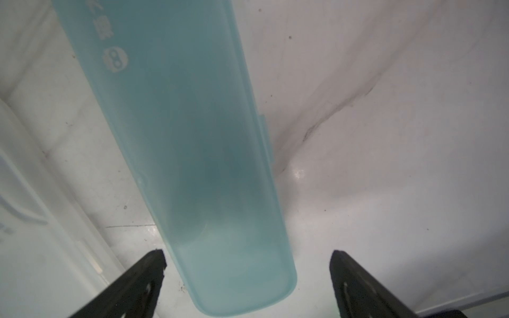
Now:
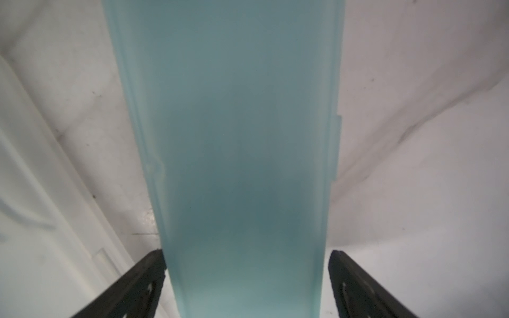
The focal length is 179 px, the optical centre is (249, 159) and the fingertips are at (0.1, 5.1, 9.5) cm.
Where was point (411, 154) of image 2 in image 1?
[315, 148]
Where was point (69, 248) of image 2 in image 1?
[60, 240]
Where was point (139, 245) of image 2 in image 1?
[112, 236]
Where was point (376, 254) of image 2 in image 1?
[309, 229]
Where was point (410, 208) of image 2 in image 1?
[325, 190]
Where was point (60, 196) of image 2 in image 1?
[50, 200]
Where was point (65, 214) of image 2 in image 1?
[54, 213]
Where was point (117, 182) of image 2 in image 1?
[90, 187]
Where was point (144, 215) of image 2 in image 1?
[114, 211]
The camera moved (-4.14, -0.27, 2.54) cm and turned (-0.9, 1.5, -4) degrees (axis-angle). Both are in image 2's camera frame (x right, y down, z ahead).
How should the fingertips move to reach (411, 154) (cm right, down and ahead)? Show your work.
Match in image 1: (315, 148)
Lens distortion: small
With the camera's turn undone = (315, 148) rotated by (0.9, -1.5, 4) degrees = (310, 150)
Parallax in x = 310 − 411 = -101 px
Pixels from centre = 310 − 249 = 61 px
Depth = (focal length × move right − pixels from centre × move ahead) / parallax = (179 × (-4.14) − 61 × 2.54) / (-101) = (-741.06 − 154.94) / (-101) = -896 / (-101) = 8.9 cm
Right of the camera = (x − centre x) × depth / focal length = (411 − 249) × 8.9 / 179 = 8.1 cm
Down from the camera = (y − centre y) × depth / focal length = (154 − 159) × 8.9 / 179 = -0.2 cm
Offset = (right, down, depth) − fingertips = (8.1, -0.2, 8.9) − (0.1, 5.1, 9.5) = (8.0, -5.3, -0.6) cm
Between the fingers? no
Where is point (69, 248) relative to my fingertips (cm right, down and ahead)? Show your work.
Match in image 1: (60, 240)
Lens distortion: small
With the camera's turn undone = (60, 240) rotated by (0.9, -1.5, 4) degrees = (46, 225)
Parallax in x = 46 − 69 = -23 px
Pixels from centre = 46 − 249 = -203 px
Depth = (focal length × move right − pixels from centre × move ahead) / parallax = (179 × (-4.14) − (-203) × 2.54) / (-23) = (-741.06 − (-515.62)) / (-23) = -225.44 / (-23) = 9.8 cm
Right of the camera ≈ -9.9 cm
Down from the camera ≈ 4.6 cm
Offset = (right, down, depth) − fingertips = (-9.9, 4.6, 9.8) − (0.1, 5.1, 9.5) = (-10.0, -0.5, 0.3) cm
Between the fingers? no
